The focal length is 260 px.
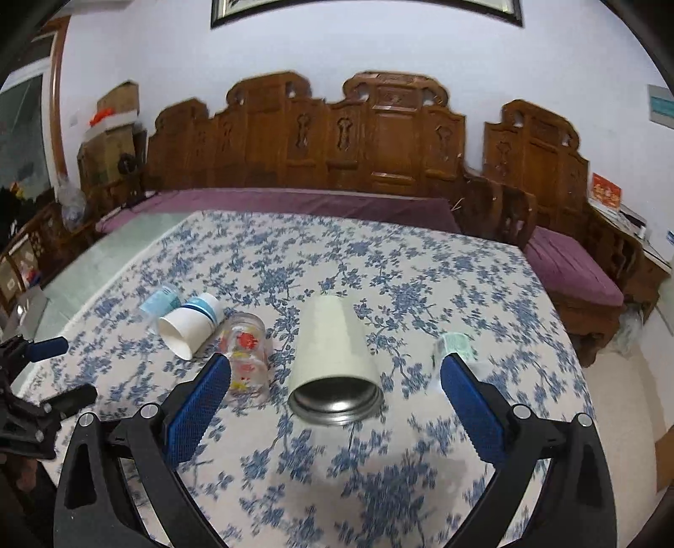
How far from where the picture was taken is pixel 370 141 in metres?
1.13

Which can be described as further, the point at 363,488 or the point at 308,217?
the point at 308,217

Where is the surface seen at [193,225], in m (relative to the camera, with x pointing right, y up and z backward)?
(-0.416, 0.174, -0.669)

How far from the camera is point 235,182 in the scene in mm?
1378

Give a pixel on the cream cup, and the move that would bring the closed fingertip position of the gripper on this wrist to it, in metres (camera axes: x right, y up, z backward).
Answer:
(333,358), offset (-0.003, -0.028, -0.090)

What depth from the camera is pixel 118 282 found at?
0.45 metres

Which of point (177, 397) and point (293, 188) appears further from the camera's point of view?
point (293, 188)

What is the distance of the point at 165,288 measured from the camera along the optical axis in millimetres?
349

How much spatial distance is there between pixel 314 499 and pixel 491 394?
0.21m

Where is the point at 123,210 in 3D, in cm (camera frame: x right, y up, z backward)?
(-136.8, 47.7, -120.5)

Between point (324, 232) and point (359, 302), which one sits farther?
point (324, 232)

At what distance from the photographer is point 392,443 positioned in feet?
0.75

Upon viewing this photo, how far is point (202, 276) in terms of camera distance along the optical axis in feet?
1.53

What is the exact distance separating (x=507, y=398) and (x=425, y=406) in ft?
0.39

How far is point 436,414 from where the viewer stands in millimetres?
254

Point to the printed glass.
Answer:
(246,358)

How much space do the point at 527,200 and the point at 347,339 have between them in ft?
2.38

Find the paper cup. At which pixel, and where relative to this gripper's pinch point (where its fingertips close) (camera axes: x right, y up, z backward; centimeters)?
(189, 327), offset (-18.7, -1.8, -16.0)

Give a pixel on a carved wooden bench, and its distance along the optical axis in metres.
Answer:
[379, 148], 1.129 metres

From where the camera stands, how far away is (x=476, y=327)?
0.36 metres

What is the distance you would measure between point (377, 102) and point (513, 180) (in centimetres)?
78.5

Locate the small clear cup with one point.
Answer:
(453,349)
